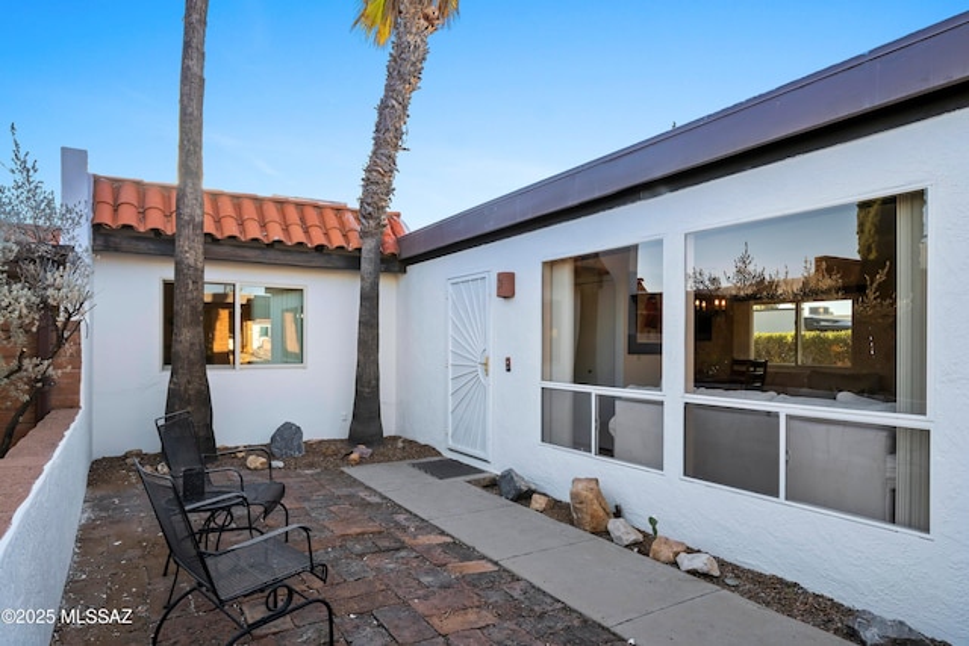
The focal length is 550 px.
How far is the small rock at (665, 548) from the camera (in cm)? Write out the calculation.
Edges: (653, 538), (685, 551)
True size ≈ 26.5 cm
Size in pixels = √((685 - 653)² + (551 - 538)²) = 35 px
Distance = focal length · true size / size in pixels = 550 · 26.5 / 35 = 416.4 cm
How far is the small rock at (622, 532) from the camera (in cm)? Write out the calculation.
Edges: (609, 519), (639, 543)
True size ≈ 31.7 cm
Size in pixels = √((639 - 609)² + (543 - 519)²) = 38 px
Distance = focal length · true size / size in pixels = 550 · 31.7 / 38 = 458.8 cm
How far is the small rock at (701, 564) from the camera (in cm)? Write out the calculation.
Edges: (675, 559), (719, 566)
True size ≈ 31.9 cm
Size in pixels = √((719 - 675)² + (566 - 559)²) = 45 px
Distance = focal length · true size / size in pixels = 550 · 31.9 / 45 = 389.9 cm
